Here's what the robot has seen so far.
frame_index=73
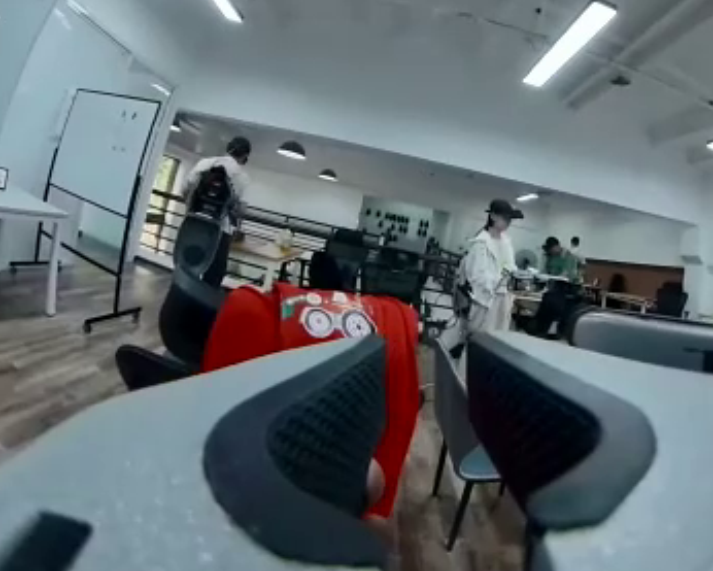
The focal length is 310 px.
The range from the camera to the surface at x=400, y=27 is 3.1 metres.
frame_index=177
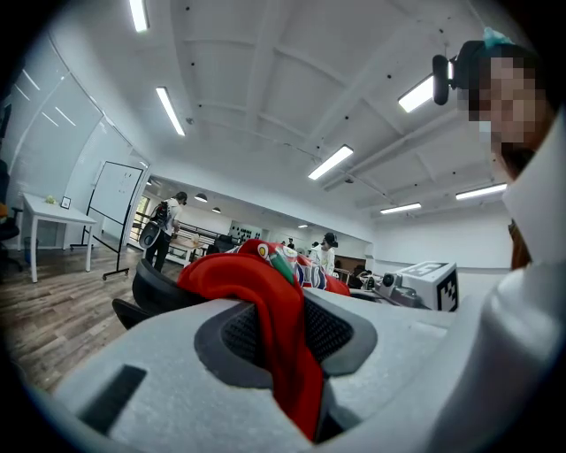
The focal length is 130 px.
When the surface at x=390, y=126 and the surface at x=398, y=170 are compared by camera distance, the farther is the surface at x=398, y=170.
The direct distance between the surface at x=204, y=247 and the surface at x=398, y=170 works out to 5.1 metres.
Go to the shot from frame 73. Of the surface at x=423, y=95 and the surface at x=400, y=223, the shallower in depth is the surface at x=423, y=95.
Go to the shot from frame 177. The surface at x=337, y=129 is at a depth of 2.4 metres.
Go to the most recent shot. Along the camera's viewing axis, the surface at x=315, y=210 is 4.5 metres out.
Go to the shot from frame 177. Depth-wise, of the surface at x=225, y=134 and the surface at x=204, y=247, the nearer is the surface at x=204, y=247.
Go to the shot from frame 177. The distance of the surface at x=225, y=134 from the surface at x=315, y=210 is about 3.7 metres.
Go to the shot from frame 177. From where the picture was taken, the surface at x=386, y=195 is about 3.8 metres away.
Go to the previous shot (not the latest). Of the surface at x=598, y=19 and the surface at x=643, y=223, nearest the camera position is the surface at x=598, y=19.
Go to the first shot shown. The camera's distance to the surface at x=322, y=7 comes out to 3.0 metres.
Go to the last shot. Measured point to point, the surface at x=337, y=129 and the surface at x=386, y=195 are 2.8 metres apart.
